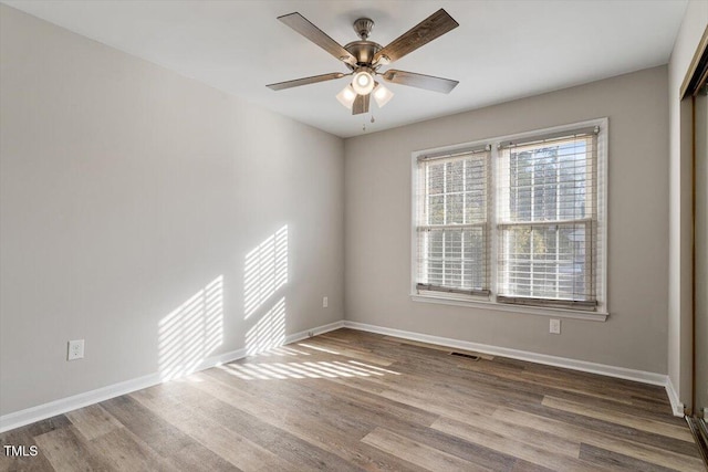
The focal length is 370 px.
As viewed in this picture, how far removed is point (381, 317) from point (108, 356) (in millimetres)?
2849

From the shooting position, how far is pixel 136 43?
104 inches

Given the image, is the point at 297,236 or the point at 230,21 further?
the point at 297,236

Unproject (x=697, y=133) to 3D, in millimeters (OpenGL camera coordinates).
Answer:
(2169, 650, -2311)

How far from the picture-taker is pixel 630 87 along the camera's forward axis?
3.05 metres

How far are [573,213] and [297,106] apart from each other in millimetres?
2863

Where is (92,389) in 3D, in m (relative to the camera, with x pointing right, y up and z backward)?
(-1.83, -1.08, -2.57)

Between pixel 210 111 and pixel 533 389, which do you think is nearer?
pixel 533 389

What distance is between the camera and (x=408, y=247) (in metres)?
4.34

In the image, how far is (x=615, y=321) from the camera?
309 centimetres

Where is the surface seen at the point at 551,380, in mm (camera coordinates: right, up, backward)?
(1619, -1188, -3000)

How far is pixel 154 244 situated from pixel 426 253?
278 cm

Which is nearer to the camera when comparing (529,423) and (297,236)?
(529,423)

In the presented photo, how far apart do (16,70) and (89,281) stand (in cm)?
140

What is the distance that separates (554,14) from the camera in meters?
2.29

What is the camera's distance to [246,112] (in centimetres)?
367

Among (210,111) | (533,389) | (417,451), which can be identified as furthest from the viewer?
(210,111)

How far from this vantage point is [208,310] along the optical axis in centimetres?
331

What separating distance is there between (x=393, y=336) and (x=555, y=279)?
1.90m

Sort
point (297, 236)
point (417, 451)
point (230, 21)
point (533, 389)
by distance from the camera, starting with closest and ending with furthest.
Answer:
point (417, 451) < point (230, 21) < point (533, 389) < point (297, 236)

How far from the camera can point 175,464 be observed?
188 centimetres

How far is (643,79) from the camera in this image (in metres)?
2.99

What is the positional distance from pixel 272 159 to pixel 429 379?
2.69 metres
